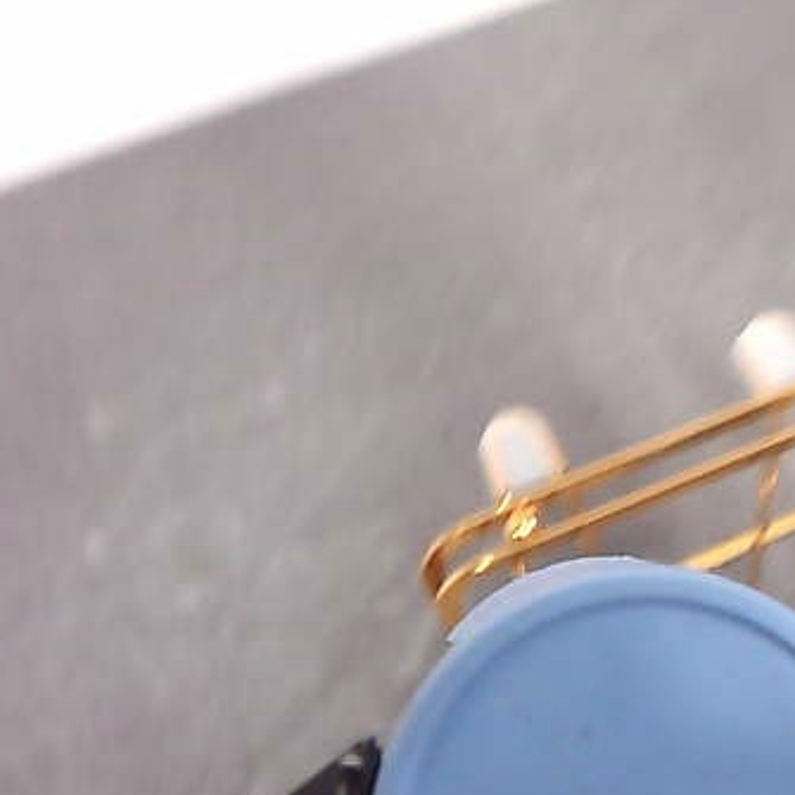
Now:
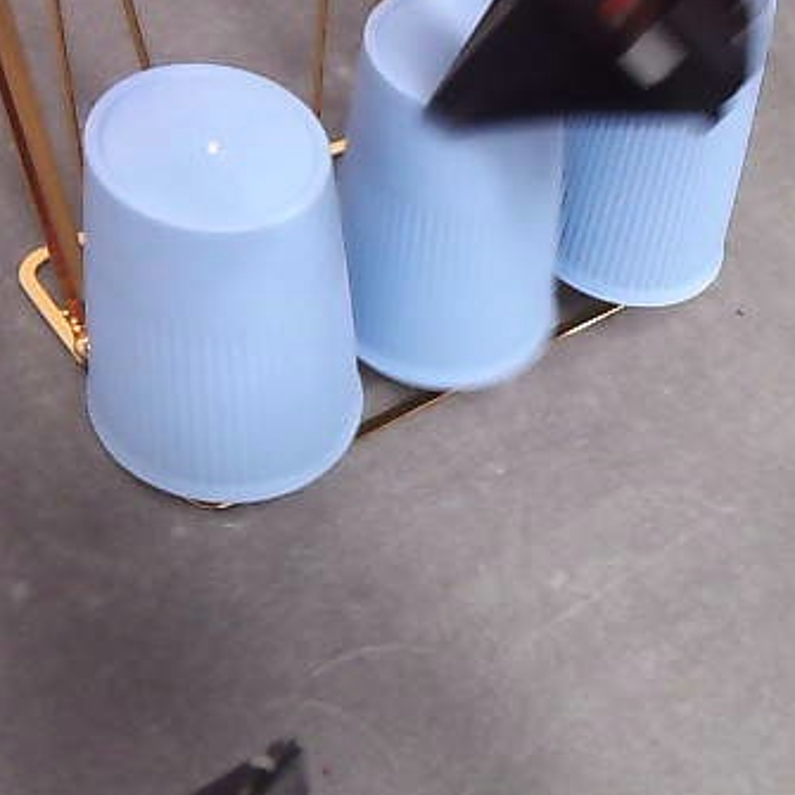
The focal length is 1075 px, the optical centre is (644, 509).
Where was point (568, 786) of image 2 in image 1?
out of view
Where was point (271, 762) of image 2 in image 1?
on the gripper
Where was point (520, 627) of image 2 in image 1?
out of view
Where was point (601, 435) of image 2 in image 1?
out of view
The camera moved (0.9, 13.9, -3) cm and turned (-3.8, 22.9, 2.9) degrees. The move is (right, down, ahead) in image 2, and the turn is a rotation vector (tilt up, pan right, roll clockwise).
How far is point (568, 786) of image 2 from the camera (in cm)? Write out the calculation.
Match in image 1: out of view, so can't triangulate
Estimated depth ≈ 36.3 cm
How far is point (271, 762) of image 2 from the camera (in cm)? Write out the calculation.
Match in image 1: it moves with the camera, so can't triangulate
Estimated depth ≈ 11.5 cm
